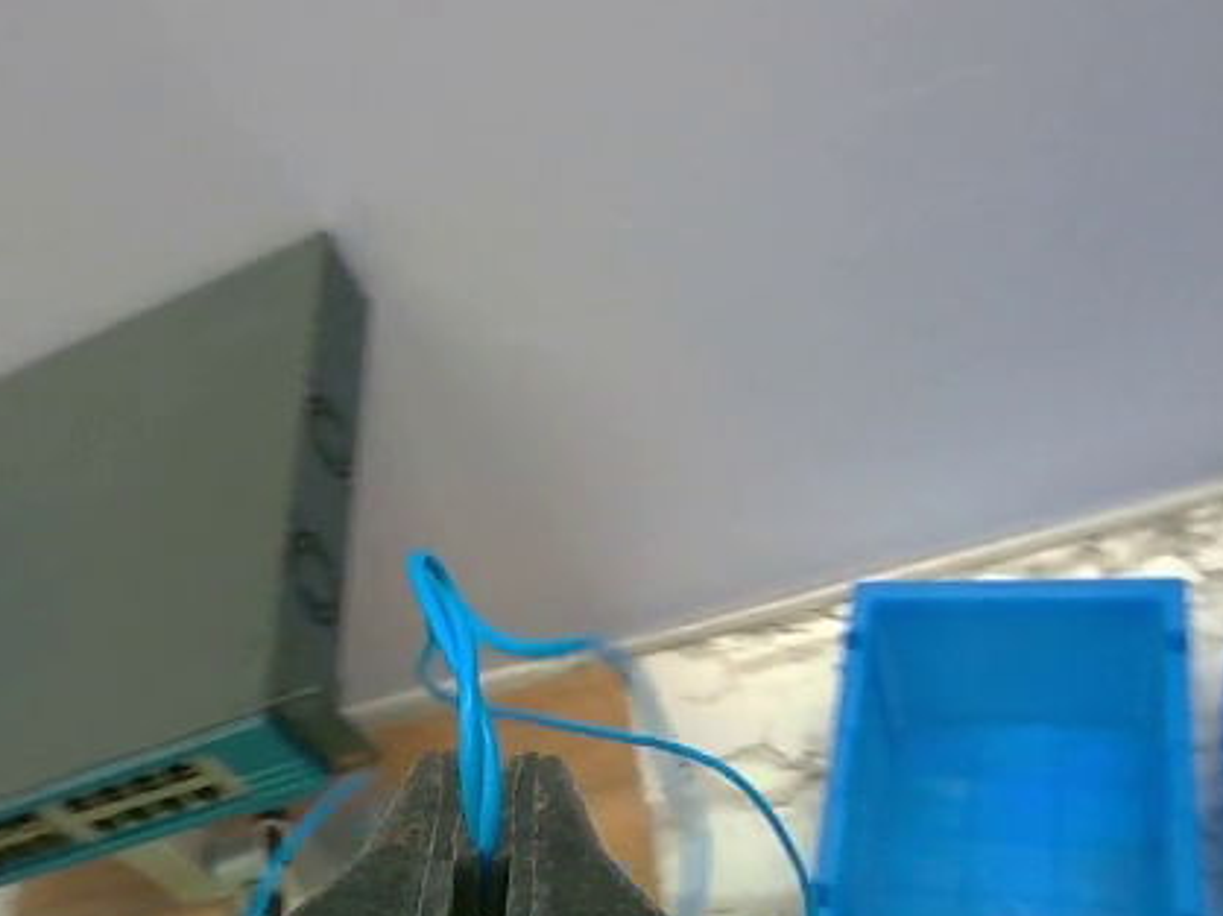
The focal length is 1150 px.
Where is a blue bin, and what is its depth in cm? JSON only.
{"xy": [1010, 844], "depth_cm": 58.5}
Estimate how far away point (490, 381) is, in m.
0.609
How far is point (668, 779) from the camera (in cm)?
68.1
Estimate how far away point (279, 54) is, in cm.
48.0
